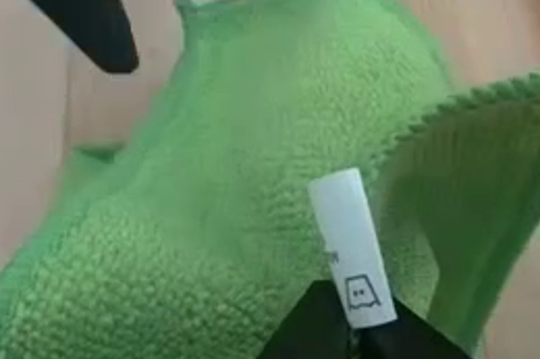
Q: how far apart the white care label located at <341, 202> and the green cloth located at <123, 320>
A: Just about 0.043 m.
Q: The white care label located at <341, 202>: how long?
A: It measures roughly 0.021 m.
